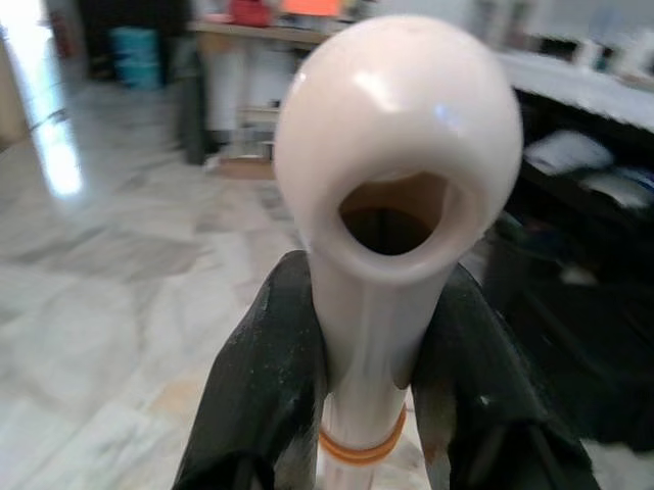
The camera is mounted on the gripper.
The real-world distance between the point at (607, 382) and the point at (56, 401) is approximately 120 cm.
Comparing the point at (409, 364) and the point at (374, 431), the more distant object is the point at (374, 431).
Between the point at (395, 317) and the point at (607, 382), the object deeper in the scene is the point at (607, 382).
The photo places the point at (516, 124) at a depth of 6 cm.
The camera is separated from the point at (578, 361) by 91 cm.
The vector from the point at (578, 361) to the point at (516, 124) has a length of 104 cm.
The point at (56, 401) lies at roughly 92 cm from the camera.
